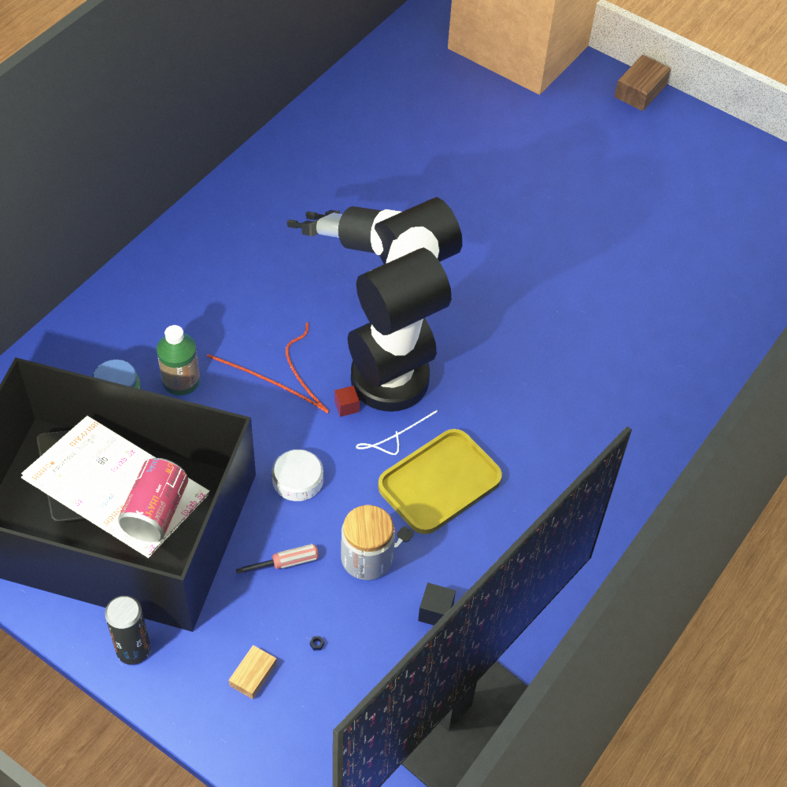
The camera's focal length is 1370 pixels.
1. Tell me the distance between the camera and the can seen at column 153, row 500. Tell me briefly.
It's roughly 6.7 feet from the lens.
2. In this picture, how far from the camera is the tray seen at column 439, row 481? Tell me briefly.
It's 7.6 feet away.
3. Can you tell how far the spot at column 396, row 494 is from the camera? Tell me briefly.
Approximately 7.5 feet.
4. How far away does the bottle seen at column 178, row 362 sit from the point where this was shot? Tell me briefly.
The depth is 7.6 feet.
5. Determine whether the cube seen at column 435, row 603 is positioned at a distance of less than 5 feet from the camera. Reply YES or NO.
NO
6. How far back from the lens is the spot at column 96, row 95? Tell me briefly.
Somewhere near 7.5 feet.
7. How far away does the spot at column 36, row 381 sit from the point where this was shot? Tell me briefly.
About 7.4 feet.
